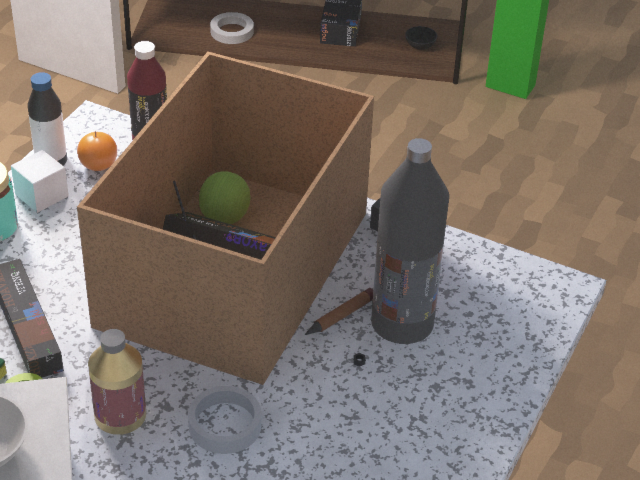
[request] Can you see whether the surface at (172,81) or the surface at (233,306) is farther from the camera?
a) the surface at (233,306)
b) the surface at (172,81)
[reply] b) the surface at (172,81)
[request] Which is nearer to the camera, would you say: the marker at (341,311) or the surface at (613,94)?
a) the marker at (341,311)
b) the surface at (613,94)
[reply] a) the marker at (341,311)
[request] What depth would a depth sensor at the camera report for the bottle at (145,86)?
a) 11 ft
b) 17 ft
c) 7 ft
[reply] c) 7 ft
[request] Tell me the distance from the viewpoint to the surface at (422,320).
[reply] 6 ft
[request] Need depth of the surface at (124,166) from the camera.
a) 6 ft
b) 10 ft
[reply] a) 6 ft
[request] Please tell me the depth of the surface at (219,355) as seen from the camera.
a) 13 ft
b) 6 ft
c) 9 ft
d) 20 ft
[reply] b) 6 ft
[request] Report the point-to-point distance between the surface at (367,392) and the surface at (172,81).
a) 1 ft
b) 6 ft
c) 2 ft
d) 3 ft
[reply] b) 6 ft
